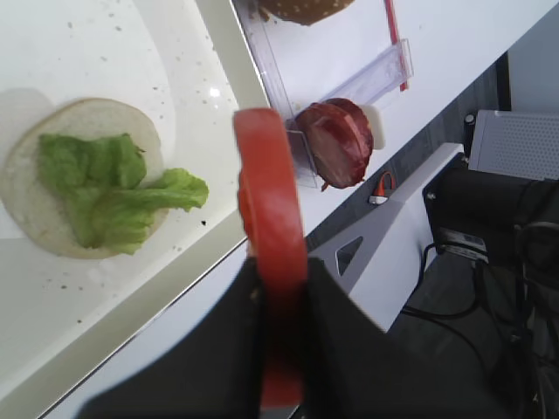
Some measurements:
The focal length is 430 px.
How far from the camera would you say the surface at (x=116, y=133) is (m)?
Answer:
0.237 m
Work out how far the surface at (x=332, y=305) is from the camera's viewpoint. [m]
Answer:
0.088 m
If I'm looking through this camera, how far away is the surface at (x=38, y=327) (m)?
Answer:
0.243 m
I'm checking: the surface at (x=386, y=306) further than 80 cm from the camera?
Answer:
No
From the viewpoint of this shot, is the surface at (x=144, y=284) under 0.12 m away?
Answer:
No
